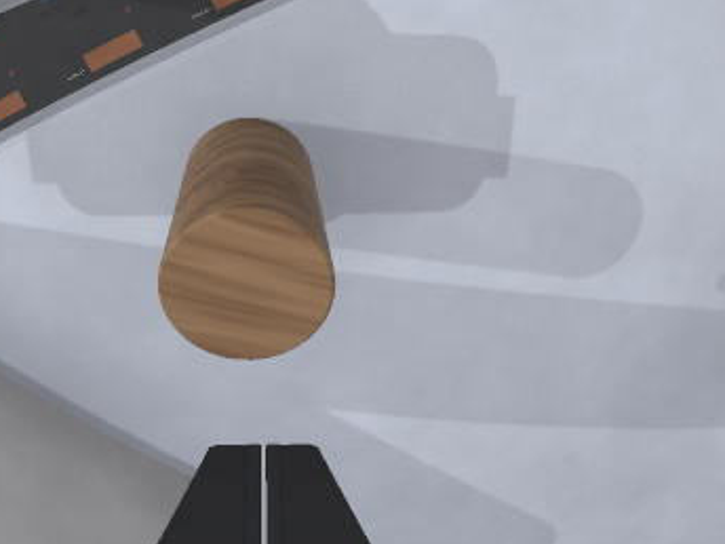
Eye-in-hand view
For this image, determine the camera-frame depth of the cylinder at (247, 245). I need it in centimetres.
about 12 centimetres

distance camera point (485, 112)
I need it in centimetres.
about 17 centimetres

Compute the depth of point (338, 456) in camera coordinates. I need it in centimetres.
about 23 centimetres

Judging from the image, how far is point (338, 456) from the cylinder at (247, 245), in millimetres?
about 127 millimetres

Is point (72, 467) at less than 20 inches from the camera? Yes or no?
yes

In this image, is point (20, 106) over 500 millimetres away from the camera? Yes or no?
yes

